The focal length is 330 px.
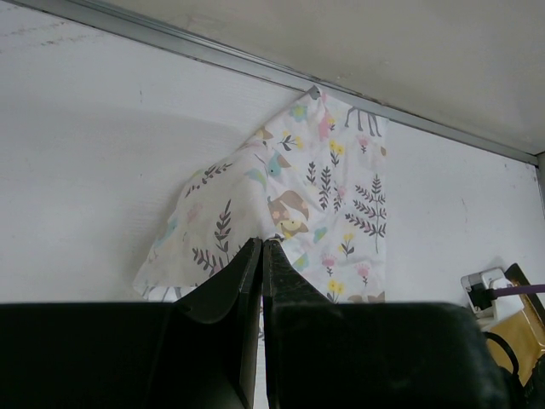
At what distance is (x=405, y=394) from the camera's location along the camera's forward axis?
0.093 ft

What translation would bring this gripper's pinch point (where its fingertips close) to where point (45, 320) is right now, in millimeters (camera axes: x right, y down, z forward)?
(-17, -5, -117)

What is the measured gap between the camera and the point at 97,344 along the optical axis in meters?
0.031

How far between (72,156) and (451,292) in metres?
0.547

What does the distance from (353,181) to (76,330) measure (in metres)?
0.467

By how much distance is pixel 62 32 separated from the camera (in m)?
0.345

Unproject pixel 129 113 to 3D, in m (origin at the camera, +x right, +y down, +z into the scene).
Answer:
(-0.157, -0.103, 0.357)

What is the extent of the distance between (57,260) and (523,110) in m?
0.740

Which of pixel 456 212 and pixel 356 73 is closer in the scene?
pixel 356 73

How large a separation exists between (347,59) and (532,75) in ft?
0.950

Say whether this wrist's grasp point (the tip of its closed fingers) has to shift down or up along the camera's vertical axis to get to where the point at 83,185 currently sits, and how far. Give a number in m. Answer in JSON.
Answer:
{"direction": "up", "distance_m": 0.040}

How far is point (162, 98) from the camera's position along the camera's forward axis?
14.88 inches

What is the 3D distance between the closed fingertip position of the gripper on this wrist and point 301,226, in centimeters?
27.5

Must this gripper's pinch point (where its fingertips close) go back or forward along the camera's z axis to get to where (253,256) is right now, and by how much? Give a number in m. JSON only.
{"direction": "back", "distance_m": 0.030}

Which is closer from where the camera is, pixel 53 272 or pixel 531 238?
pixel 53 272

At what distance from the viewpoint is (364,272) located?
0.450 m

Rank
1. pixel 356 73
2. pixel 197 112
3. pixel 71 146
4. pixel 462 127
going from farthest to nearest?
1. pixel 462 127
2. pixel 356 73
3. pixel 197 112
4. pixel 71 146

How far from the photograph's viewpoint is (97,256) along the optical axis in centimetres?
31.5

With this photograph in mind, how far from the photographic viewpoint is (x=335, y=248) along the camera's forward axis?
1.433 ft

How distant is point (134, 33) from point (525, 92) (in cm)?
59.4

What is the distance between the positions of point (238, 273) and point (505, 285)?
1.974 ft

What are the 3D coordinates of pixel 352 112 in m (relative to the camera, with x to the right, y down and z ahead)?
(0.119, -0.148, 0.510)

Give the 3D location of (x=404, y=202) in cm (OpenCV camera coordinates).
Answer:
(20.2, -1.1, 51.6)

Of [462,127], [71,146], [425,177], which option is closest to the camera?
[71,146]

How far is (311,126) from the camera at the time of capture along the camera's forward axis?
46.6cm

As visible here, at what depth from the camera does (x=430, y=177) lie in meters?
0.558
